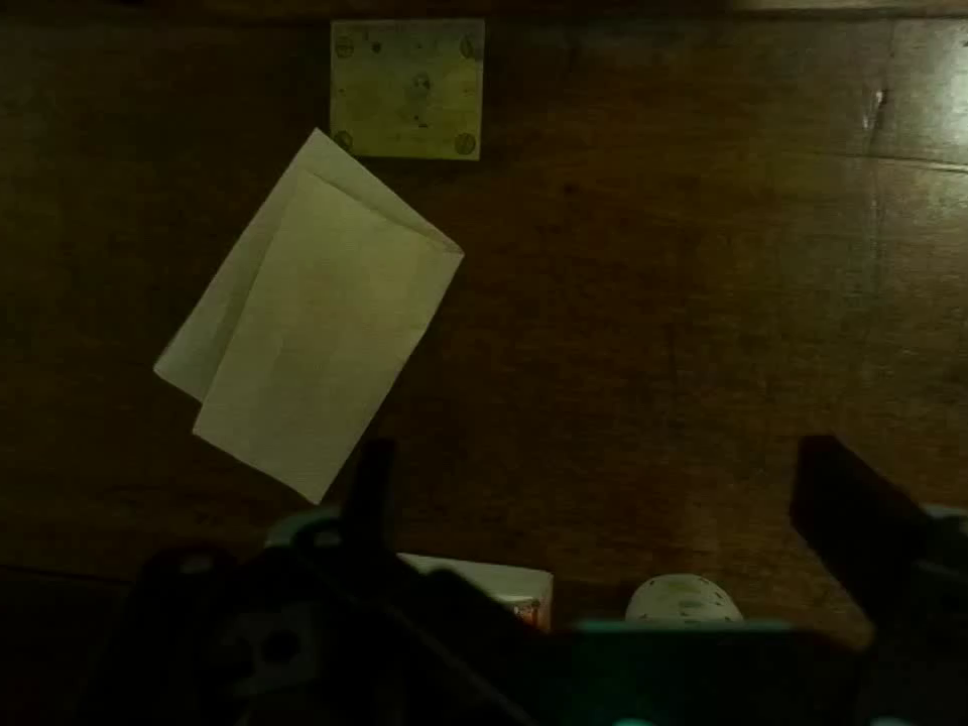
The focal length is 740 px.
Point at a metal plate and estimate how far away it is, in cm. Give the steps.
Position in the image: (406, 90)
Endpoints: (330, 88), (483, 89)
Apparent span = √((483 − 330)² + (89 − 88)²) = 153 px
Actual span ≈ 7.9 cm
Depth = focal length × actual span / apparent span = 740 × 7.9 / 153 = 38.2 cm
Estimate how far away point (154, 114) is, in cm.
39.8
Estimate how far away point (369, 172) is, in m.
0.384
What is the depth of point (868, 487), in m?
0.129
